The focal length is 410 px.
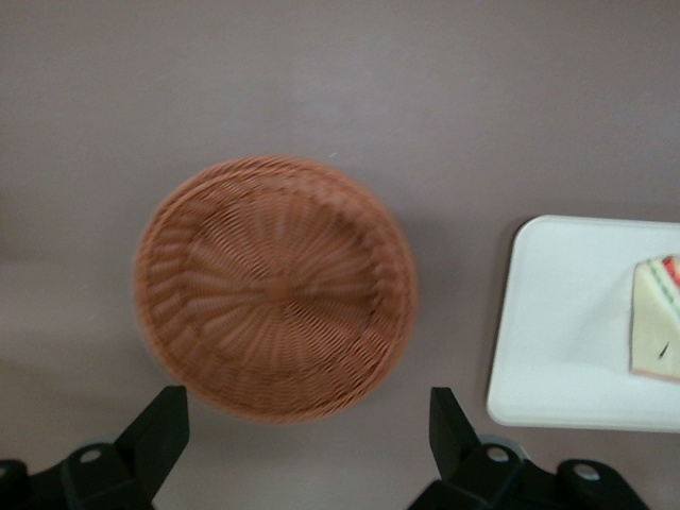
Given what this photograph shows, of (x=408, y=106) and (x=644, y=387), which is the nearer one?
(x=408, y=106)

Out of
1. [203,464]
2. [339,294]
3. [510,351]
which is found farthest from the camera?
[203,464]

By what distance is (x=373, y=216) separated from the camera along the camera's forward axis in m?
0.404

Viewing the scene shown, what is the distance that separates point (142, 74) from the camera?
16.55 inches

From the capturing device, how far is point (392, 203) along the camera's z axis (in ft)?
1.501

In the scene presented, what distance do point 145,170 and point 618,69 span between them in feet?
1.681

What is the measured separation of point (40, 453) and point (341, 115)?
1.866 ft

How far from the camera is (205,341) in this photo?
479mm

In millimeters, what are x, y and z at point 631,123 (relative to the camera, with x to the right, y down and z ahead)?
(311, -147, 441)

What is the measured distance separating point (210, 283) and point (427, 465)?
1.213 ft

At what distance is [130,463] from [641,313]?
55.4 centimetres

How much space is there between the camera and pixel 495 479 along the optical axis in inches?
3.70

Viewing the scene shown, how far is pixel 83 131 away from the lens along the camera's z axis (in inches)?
17.05

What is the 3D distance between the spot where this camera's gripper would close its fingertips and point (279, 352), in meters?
0.334

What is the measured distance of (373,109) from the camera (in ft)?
1.421

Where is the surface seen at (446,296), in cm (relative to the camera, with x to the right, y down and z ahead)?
(12.3, 4.3, 48.7)

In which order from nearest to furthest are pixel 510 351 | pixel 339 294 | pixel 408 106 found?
pixel 408 106 < pixel 339 294 < pixel 510 351

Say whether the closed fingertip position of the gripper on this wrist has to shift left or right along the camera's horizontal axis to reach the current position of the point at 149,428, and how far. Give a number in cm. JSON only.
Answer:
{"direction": "left", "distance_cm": 4.4}

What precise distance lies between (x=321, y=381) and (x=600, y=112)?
0.427m

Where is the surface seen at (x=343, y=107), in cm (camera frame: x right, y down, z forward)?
(0.1, -16.0, 43.2)

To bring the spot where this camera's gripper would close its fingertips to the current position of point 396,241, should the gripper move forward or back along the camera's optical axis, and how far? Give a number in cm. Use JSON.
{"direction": "forward", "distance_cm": 24.6}

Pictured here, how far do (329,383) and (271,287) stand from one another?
0.129m

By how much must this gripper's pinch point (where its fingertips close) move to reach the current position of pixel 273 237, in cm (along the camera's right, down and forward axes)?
(-6.4, -7.8, 29.1)

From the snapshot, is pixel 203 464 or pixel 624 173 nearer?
pixel 624 173

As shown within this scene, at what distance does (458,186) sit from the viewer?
455mm

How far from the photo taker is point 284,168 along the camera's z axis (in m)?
0.388

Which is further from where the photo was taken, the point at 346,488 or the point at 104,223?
the point at 346,488
